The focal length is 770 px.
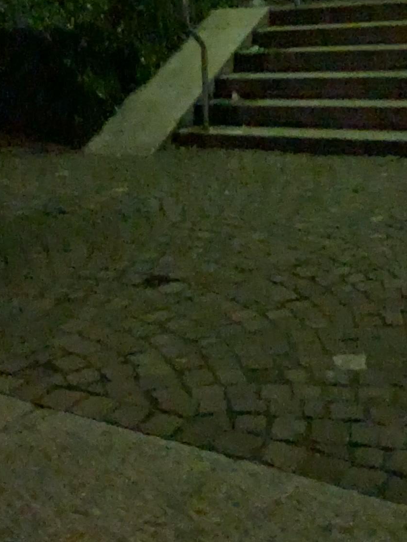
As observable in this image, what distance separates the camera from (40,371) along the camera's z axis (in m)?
2.13

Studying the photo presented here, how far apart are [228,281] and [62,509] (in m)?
1.36

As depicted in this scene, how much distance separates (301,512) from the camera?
1.46 meters

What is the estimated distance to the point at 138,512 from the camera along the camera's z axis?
1.49 metres

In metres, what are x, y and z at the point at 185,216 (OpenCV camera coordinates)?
(-0.08, -0.26, 3.60)

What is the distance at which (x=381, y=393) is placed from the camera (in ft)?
6.34

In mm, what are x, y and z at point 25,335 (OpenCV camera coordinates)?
(-550, 201, 2381)

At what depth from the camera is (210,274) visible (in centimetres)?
283

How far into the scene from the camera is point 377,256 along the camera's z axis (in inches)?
114

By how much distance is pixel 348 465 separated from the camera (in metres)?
1.62

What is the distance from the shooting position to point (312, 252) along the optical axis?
2987mm

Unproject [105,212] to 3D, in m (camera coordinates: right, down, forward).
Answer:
(-0.47, -0.28, 3.75)

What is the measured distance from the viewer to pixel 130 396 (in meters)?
1.96
